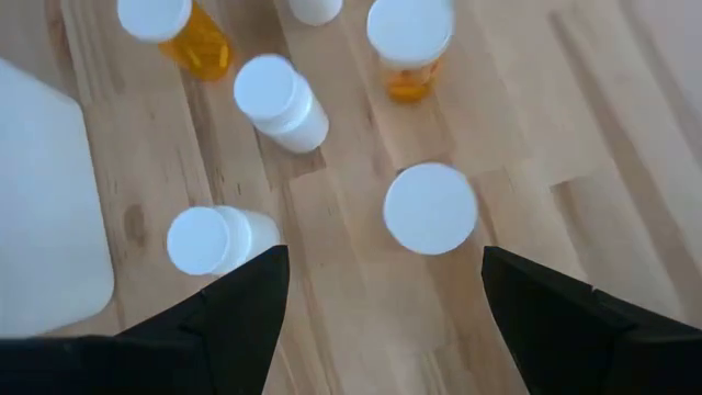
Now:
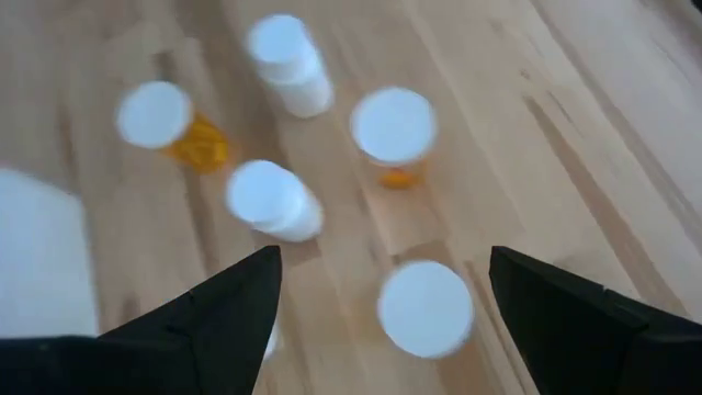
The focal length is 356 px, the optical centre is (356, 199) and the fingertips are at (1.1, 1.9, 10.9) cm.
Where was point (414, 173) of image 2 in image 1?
[424, 80]
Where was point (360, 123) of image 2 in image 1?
[373, 19]
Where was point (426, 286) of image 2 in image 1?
[431, 191]
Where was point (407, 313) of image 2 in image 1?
[412, 213]
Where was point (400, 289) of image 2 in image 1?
[407, 189]
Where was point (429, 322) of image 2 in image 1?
[433, 221]
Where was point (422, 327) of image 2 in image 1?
[426, 226]
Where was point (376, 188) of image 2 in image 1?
[384, 100]
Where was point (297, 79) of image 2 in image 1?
out of view
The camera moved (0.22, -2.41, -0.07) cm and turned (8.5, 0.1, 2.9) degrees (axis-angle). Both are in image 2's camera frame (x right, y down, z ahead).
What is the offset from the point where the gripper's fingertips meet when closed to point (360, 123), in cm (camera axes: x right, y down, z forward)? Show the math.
Match in image 1: (373, 19)
Lens distortion: small
Corrected for the turn = (373, 19) rotated by (-8.5, -0.1, -2.9) degrees = (364, 81)
Shift in y = 81 - 123 = -42 px
Pixels from centre = 81 - 199 = -118 px
Depth = (focal length · move down - pixels from centre · move ahead) / shift = (356 · (-2.41) - (-118) · (-0.07)) / (-42) = (-857.96 - 8.26) / (-42) = -866.22 / (-42) = 20.6 cm
Right of the camera = (x - centre x) · depth / focal length = (360 - 356) · 20.6 / 356 = 0.2 cm
Down from the camera = (y - centre y) · depth / focal length = (123 - 199) · 20.6 / 356 = -4.4 cm
From the fingertips = (right, down, depth) - fingertips = (0.2, -4.4, 20.6) - (1.1, 1.9, 10.9) = (-0.9, -6.3, 9.7) cm
If I closed now, would that point be between the fingertips? no
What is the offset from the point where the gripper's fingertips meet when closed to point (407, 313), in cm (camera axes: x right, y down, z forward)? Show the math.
Match in image 1: (412, 213)
Lens distortion: small
Corrected for the turn = (412, 213) rotated by (-8.5, -0.1, -2.9) degrees = (414, 264)
Shift in y = 264 - 313 = -49 px
Pixels from centre = 264 - 199 = 65 px
Depth = (focal length · move down - pixels from centre · move ahead) / shift = (356 · (-2.41) - 65 · (-0.07)) / (-49) = (-857.96 - (-4.55)) / (-49) = -853.41 / (-49) = 17.4 cm
Right of the camera = (x - centre x) · depth / focal length = (407 - 356) · 17.4 / 356 = 2.5 cm
Down from the camera = (y - centre y) · depth / focal length = (313 - 199) · 17.4 / 356 = 5.6 cm
From the fingertips = (right, down, depth) - fingertips = (2.5, 5.6, 17.4) - (1.1, 1.9, 10.9) = (1.4, 3.7, 6.5) cm
If I closed now, would that point be between the fingertips? no
